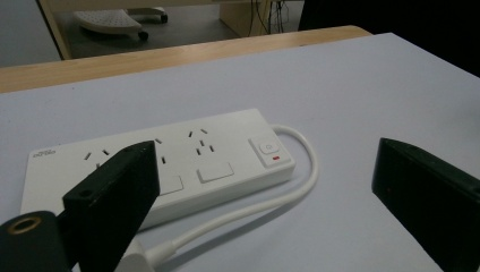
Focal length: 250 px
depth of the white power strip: 21.8 cm.
